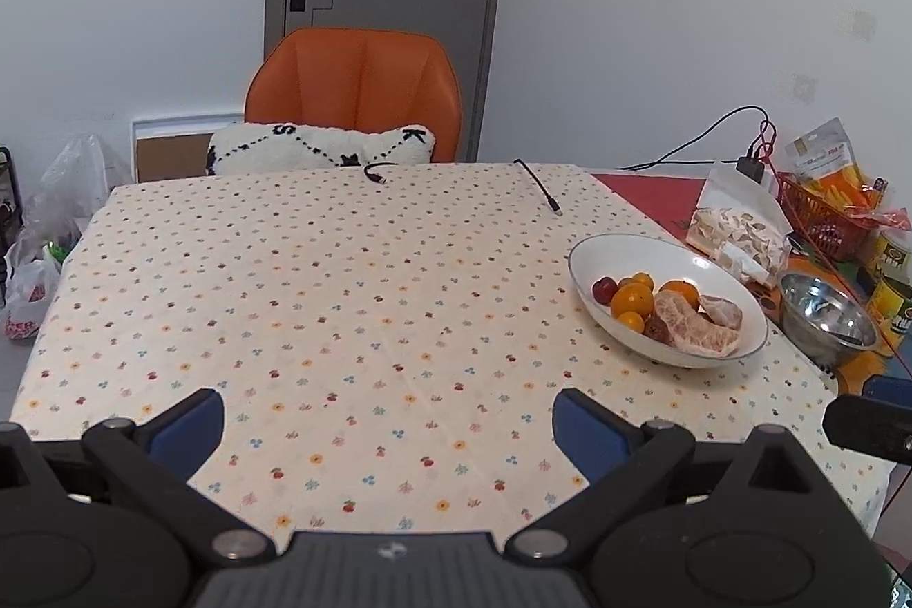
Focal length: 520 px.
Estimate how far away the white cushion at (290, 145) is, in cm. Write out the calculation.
True span ≈ 47.0 cm
Endpoints: (208, 150), (434, 137)
Apparent span = √((434 - 208)² + (150 - 137)²) = 226 px
Distance = focal length · true span / apparent span = 520 · 47.0 / 226 = 108.1 cm
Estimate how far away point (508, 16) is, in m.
1.745
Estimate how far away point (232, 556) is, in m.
0.057
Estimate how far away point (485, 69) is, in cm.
194.2
